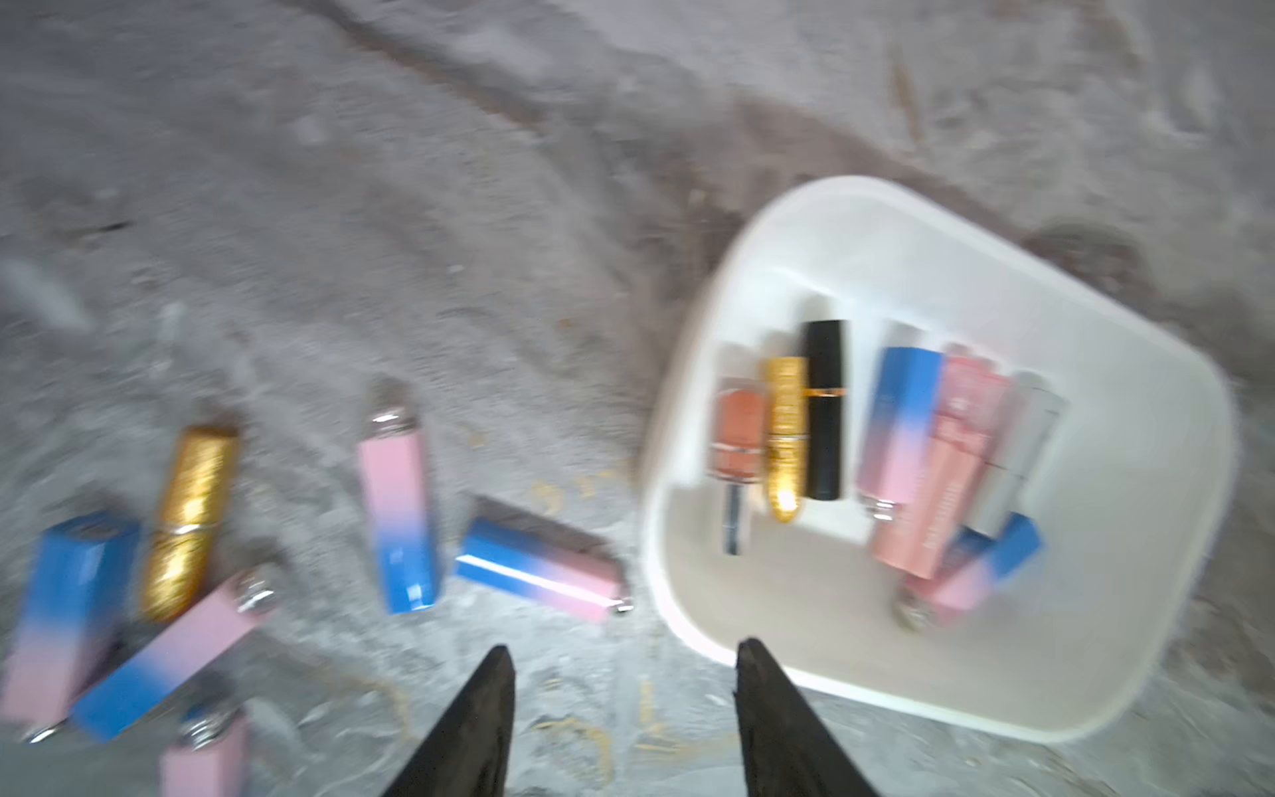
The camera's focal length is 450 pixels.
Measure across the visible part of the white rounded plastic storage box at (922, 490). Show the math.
Actual size ≈ 16.6 cm
Endpoints: (832, 692), (1028, 255)
Apparent size = √((1028 - 832)² + (692 - 255)²) = 479 px
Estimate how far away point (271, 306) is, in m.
0.178
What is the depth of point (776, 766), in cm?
7.2
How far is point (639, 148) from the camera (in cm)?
19.5
